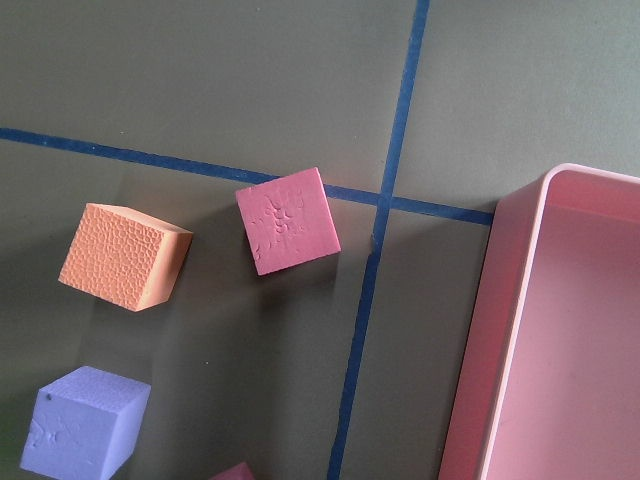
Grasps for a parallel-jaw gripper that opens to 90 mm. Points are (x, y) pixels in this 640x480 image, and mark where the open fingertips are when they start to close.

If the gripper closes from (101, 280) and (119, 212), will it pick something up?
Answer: No

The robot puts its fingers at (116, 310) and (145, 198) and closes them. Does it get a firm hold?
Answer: Yes

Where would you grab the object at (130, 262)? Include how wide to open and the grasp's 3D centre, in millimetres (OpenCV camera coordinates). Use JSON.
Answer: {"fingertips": [[115, 308], [150, 202]], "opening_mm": 85, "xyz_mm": [-143, 13, 351]}

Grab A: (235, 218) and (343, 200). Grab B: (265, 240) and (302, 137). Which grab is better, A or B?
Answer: A

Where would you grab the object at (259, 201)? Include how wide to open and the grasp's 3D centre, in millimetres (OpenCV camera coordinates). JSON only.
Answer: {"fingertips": [[240, 237], [344, 207]], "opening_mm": 82, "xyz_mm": [-22, -12, 348]}

